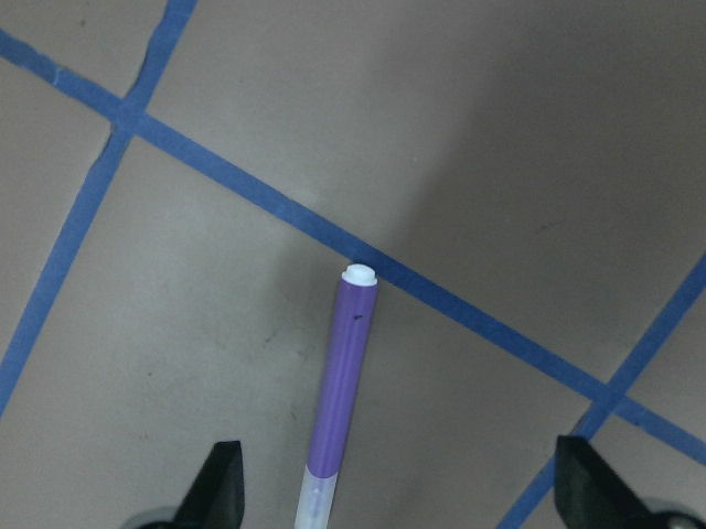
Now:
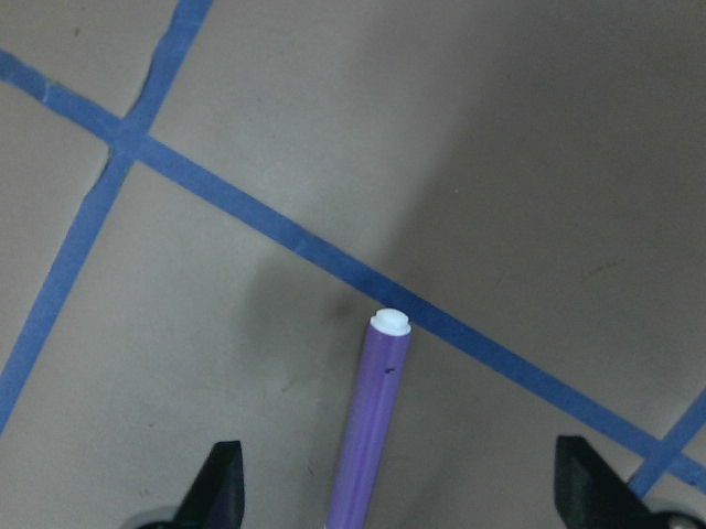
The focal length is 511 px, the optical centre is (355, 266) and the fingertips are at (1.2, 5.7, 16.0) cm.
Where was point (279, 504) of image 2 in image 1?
[266, 446]
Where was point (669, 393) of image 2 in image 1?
[612, 341]
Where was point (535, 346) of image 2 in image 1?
[489, 298]
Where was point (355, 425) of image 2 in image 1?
[331, 370]
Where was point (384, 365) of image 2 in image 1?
[354, 313]
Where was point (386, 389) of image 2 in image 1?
[356, 334]
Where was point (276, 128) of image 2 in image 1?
[257, 105]
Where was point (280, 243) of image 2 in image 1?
[261, 207]
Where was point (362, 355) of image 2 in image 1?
[335, 306]
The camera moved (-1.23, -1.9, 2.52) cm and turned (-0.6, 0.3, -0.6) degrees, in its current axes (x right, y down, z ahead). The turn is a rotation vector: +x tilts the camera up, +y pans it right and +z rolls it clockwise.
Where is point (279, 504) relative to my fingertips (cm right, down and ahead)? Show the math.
Same point in image 1: (266, 446)
Lens distortion: small
With the camera's turn undone = (266, 446) rotated by (0.6, -0.3, 0.6) degrees = (262, 439)
Disparity in y = 439 - 504 = -65 px
Pixels from centre = 439 - 266 = 173 px
Depth = (focal length · move down - pixels from centre · move ahead) / disparity = (511 · (-1.9) - 173 · 2.52) / (-65) = (-970.9 - 435.96) / (-65) = -1406.86 / (-65) = 21.6 cm
Right of the camera = (x - centre x) · depth / focal length = (279 - 355) · 21.6 / 511 = -3.2 cm
Down from the camera = (y - centre y) · depth / focal length = (504 - 266) · 21.6 / 511 = 10.1 cm
Offset = (right, down, depth) - fingertips = (-3.2, 10.1, 21.6) - (1.2, 5.7, 16.0) = (-4.4, 4.4, 5.6) cm
Would closing now pinch that exact spot? no
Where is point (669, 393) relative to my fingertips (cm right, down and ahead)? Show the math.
Same point in image 1: (612, 341)
Lens distortion: small
With the camera's turn undone = (612, 341) rotated by (0.6, -0.3, 0.6) degrees = (608, 338)
Disparity in x = 608 - 669 = -61 px
Pixels from centre = 608 - 355 = 253 px
Depth = (focal length · move right - pixels from centre · move ahead) / disparity = (511 · (-1.23) - 253 · 2.52) / (-61) = (-628.53 - 637.56) / (-61) = -1266.09 / (-61) = 20.8 cm
Right of the camera = (x - centre x) · depth / focal length = (669 - 355) · 20.8 / 511 = 12.8 cm
Down from the camera = (y - centre y) · depth / focal length = (393 - 266) · 20.8 / 511 = 5.2 cm
Offset = (right, down, depth) - fingertips = (12.8, 5.2, 20.8) - (1.2, 5.7, 16.0) = (11.6, -0.5, 4.8) cm
Would closing now pinch that exact spot? no
